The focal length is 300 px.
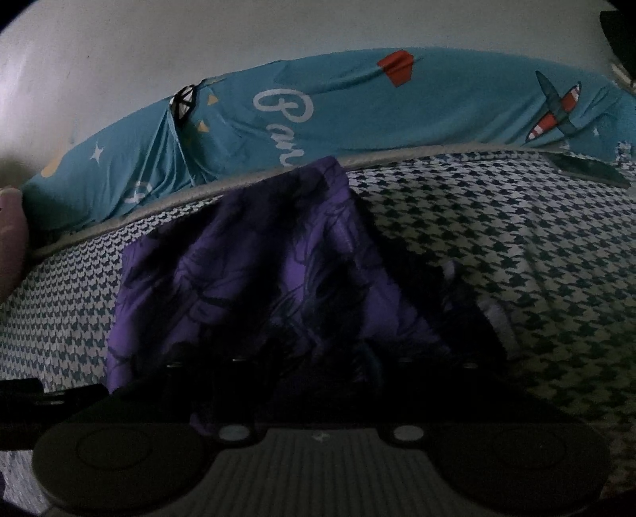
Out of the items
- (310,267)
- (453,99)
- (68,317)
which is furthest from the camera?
(453,99)

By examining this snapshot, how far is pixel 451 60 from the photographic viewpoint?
1.087 ft

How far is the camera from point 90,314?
0.294 metres

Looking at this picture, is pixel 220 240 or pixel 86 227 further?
pixel 86 227

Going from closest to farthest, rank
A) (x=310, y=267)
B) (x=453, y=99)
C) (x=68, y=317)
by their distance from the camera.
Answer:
(x=310, y=267), (x=68, y=317), (x=453, y=99)

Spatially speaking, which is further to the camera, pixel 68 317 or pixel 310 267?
pixel 68 317

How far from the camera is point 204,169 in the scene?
1.359ft

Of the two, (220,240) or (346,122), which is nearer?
(220,240)

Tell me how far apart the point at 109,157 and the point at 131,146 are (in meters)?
0.057

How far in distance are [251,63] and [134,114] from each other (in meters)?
0.224

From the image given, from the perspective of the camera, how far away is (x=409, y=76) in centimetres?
34.8

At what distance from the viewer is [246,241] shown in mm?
230

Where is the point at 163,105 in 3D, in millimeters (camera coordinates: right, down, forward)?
(-255, -277, 376)

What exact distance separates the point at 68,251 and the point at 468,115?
29.87 inches

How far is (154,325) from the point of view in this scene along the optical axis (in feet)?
0.612

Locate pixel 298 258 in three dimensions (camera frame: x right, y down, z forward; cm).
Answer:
(-1.6, -1.3, 22.1)

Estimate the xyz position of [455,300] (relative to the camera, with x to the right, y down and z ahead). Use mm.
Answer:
(97, 17, 197)

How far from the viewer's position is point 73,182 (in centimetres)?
41.8

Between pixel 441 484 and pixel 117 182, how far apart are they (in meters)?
0.582

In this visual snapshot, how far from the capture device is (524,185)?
30.7cm

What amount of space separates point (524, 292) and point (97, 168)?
66.0 centimetres

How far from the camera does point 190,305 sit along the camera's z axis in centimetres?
20.2

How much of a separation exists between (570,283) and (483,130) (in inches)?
11.63
